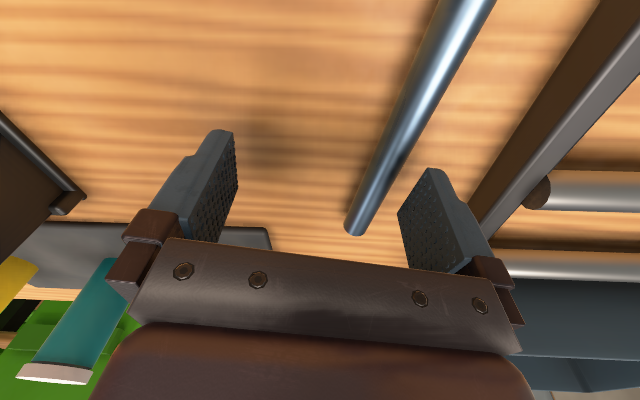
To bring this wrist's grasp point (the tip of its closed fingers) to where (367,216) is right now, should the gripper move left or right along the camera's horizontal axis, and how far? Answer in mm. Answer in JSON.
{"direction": "right", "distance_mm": 28}

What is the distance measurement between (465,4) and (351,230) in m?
0.131

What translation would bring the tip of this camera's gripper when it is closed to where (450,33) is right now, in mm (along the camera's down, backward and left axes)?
(-47, 46, -42)

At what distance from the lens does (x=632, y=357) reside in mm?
164

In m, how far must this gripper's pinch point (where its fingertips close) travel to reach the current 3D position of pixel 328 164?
0.024

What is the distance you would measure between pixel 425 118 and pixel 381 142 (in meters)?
0.024

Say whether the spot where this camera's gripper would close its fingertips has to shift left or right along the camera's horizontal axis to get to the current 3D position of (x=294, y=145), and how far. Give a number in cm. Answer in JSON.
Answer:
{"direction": "left", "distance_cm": 1.9}

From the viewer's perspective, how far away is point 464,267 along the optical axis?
0.090 metres

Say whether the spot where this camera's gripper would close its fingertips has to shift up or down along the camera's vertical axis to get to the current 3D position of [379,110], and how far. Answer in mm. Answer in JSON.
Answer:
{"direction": "up", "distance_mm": 34}

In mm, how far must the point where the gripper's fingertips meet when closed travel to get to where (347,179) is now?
34

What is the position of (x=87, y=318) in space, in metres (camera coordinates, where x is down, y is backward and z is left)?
(0.099, -0.204, 0.195)

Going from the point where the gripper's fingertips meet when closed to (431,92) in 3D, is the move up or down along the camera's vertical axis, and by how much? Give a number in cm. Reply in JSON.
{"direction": "up", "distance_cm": 3.2}

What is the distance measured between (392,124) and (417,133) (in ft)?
0.041

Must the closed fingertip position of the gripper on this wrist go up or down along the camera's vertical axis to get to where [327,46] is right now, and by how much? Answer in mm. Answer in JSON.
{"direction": "up", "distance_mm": 54}

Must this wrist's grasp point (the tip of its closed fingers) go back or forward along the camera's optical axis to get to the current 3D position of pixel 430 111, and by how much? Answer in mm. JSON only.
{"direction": "back", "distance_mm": 24}

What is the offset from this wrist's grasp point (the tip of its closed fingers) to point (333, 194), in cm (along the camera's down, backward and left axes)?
(0.8, -4.2, -0.6)

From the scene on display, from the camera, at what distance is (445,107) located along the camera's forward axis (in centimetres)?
12.3

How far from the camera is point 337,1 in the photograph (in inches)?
3.68

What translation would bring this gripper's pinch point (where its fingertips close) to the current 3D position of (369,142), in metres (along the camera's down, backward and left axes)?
(-0.021, -0.009, -0.025)

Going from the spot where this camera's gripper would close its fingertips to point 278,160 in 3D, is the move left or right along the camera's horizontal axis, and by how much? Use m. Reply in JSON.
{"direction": "left", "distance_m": 0.030}
